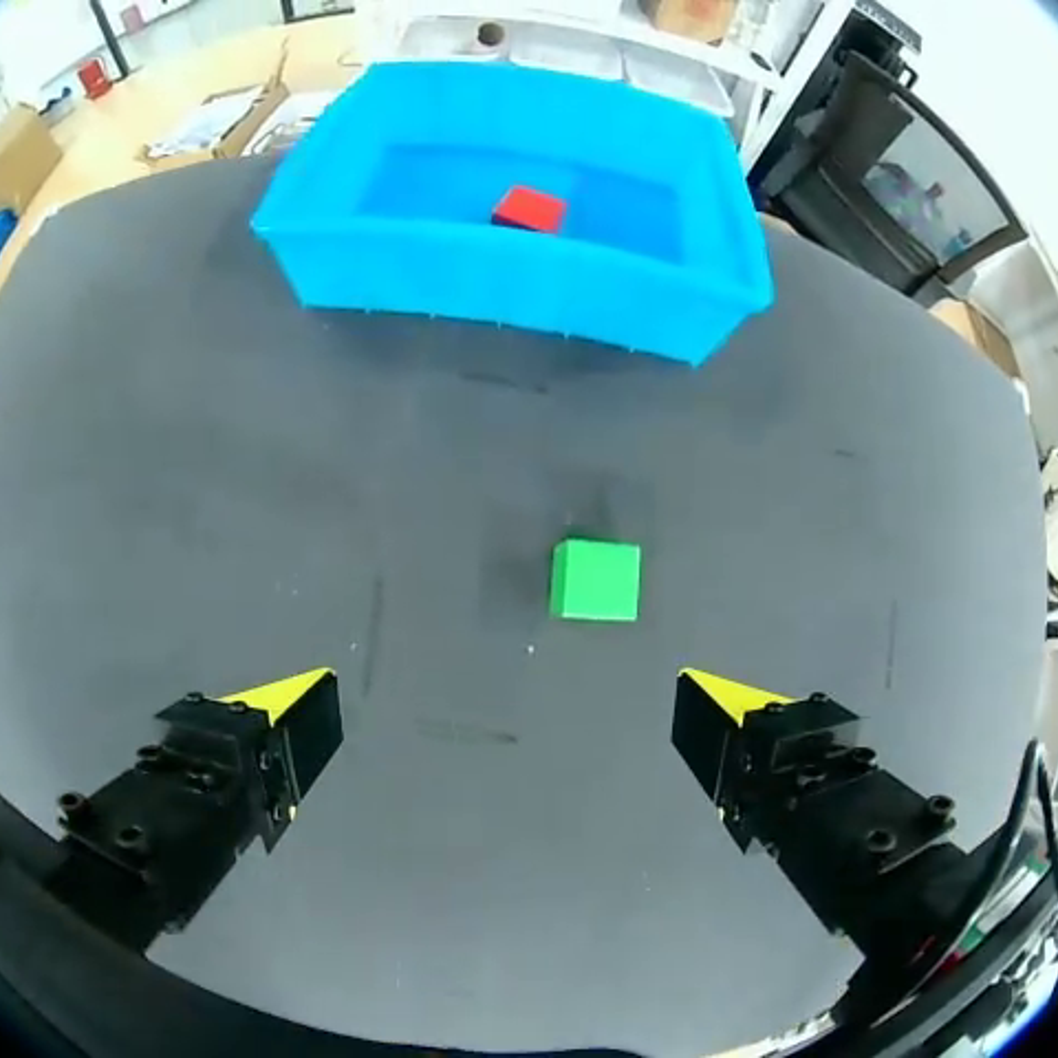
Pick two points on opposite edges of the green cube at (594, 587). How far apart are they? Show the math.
Physical size: about 3.0 cm
Endpoints: (592, 621), (597, 540)
Apparent size = sqrt((597 - 592)^2 + (621 - 540)^2) = 81 px
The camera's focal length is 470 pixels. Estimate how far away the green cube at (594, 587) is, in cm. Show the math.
Depth = focal length * physical size / apparent size = 470 * 3.0 / 81 = 17.4 cm
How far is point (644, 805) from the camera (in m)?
0.180
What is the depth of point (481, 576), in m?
0.193
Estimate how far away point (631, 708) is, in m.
0.189
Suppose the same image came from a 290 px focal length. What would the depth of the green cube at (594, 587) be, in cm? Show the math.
Depth = focal length * physical size / apparent size = 290 * 3.0 / 81 = 10.7 cm
